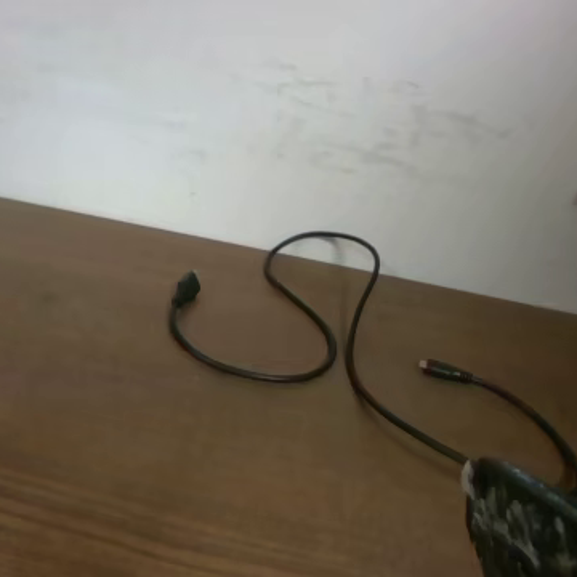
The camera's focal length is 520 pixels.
**Question:** Relative to my gripper, is the small plug at (188, 287) on the left or the right? Format: JSON
**Answer:** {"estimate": "left"}

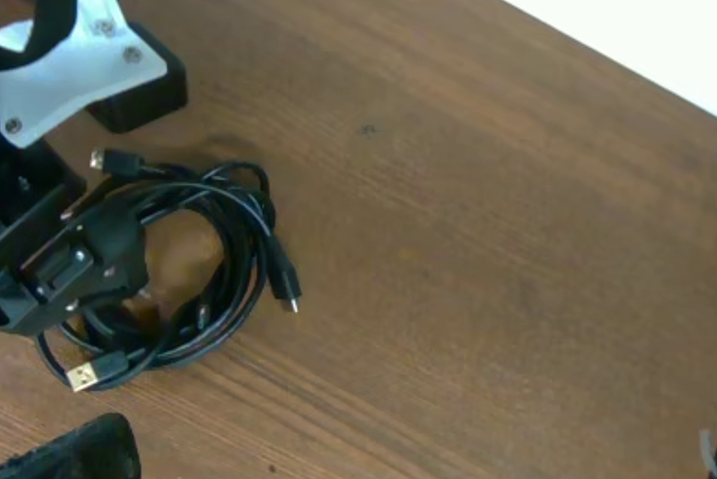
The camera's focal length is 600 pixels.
**Question:** Relative to my gripper, is the small plug at (107, 366) on the left or the right? Format: JSON
**Answer:** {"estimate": "left"}

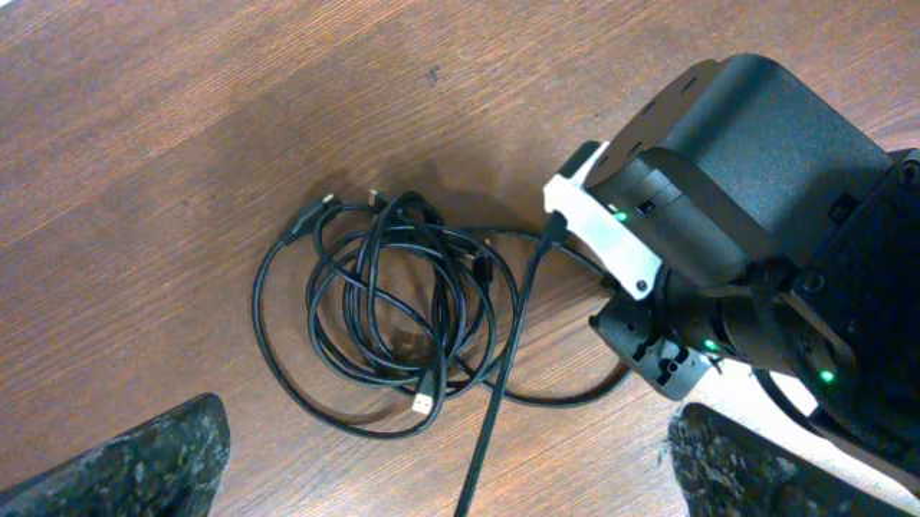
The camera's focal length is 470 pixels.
**Question:** Relative to my gripper, is the small plug at (302, 227) on the left or the right? Format: JSON
**Answer:** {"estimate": "left"}

